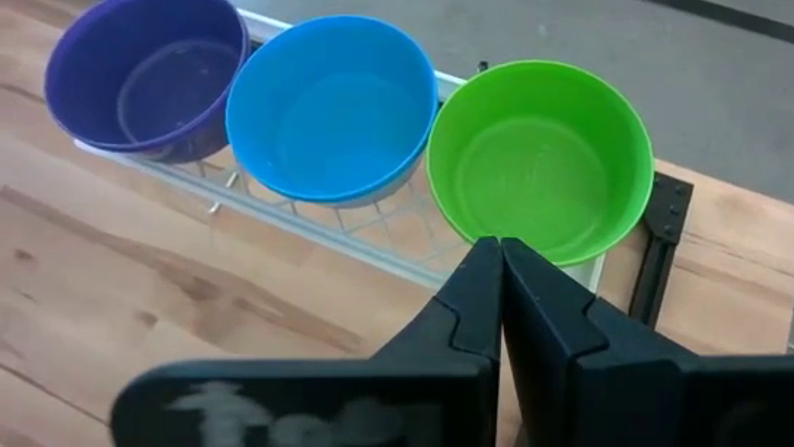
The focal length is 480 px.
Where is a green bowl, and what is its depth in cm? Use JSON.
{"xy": [542, 157], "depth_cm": 29.0}
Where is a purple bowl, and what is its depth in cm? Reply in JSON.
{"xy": [150, 54], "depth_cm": 32.5}
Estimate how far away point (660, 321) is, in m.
0.404
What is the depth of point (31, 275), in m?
0.434
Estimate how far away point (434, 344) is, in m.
0.061
